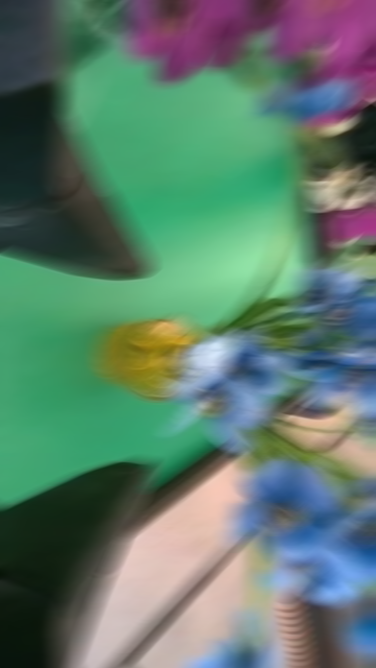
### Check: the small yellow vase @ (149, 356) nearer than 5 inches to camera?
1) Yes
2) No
2

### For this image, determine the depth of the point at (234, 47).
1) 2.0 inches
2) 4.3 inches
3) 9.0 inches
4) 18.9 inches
2

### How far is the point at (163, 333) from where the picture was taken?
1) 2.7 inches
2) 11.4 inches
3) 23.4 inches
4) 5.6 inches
2

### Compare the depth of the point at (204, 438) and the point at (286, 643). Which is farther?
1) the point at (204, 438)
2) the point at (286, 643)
2

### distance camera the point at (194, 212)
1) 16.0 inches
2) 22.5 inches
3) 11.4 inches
1

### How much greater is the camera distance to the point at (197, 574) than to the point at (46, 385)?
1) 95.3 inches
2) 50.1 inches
2

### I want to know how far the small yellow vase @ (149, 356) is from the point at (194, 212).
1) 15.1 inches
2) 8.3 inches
2

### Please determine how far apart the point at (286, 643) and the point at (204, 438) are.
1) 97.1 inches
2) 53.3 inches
1

